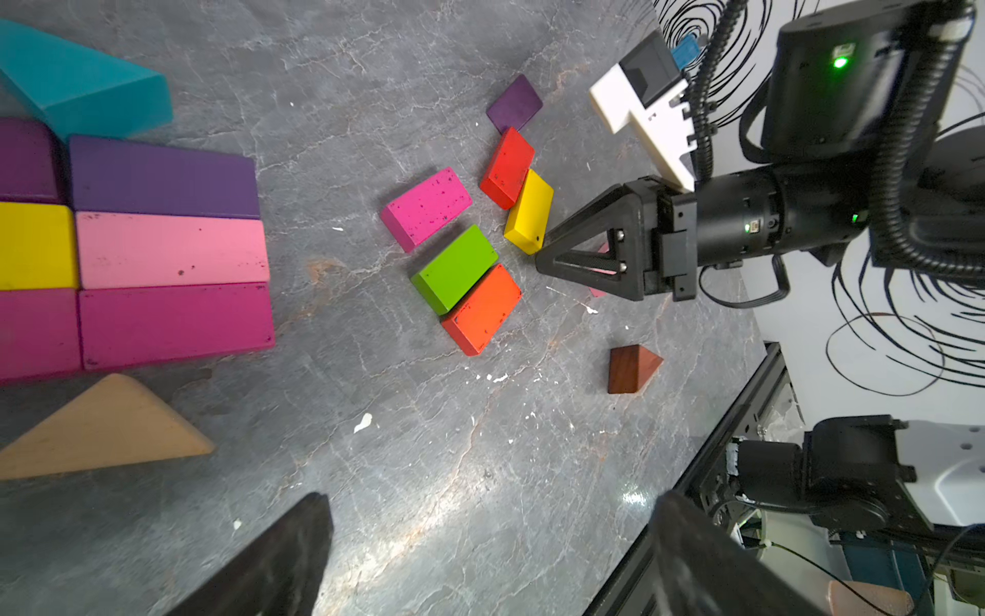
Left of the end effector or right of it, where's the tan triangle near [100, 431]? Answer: Left.
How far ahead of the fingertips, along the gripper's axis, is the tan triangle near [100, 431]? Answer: 2 centimeters.
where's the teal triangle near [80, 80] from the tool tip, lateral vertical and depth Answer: 15 centimeters to the left, 10 centimeters up, 9 centimeters forward.
